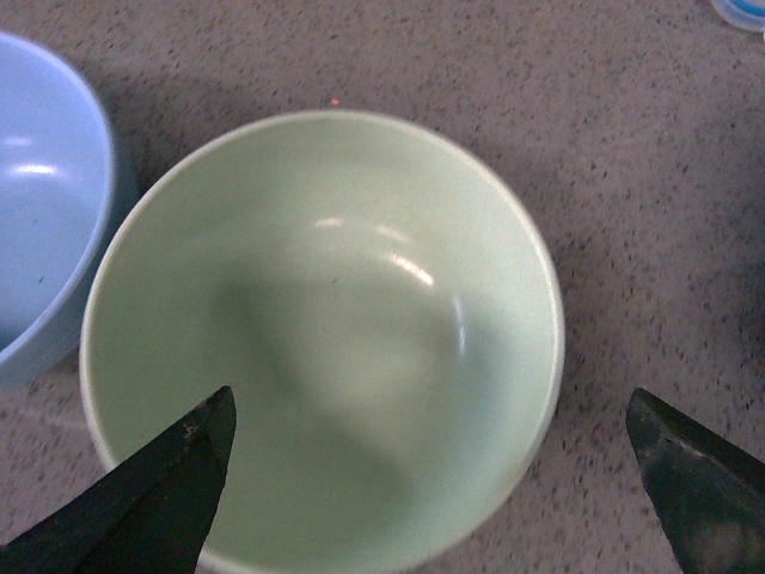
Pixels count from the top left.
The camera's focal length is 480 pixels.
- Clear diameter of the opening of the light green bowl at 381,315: 12 centimeters
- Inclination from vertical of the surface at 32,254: 89 deg
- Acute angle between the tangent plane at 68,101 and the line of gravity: 20 deg
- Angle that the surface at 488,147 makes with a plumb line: 90 deg
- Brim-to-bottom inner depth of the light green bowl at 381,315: 6 centimeters
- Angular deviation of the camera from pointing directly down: 17 deg
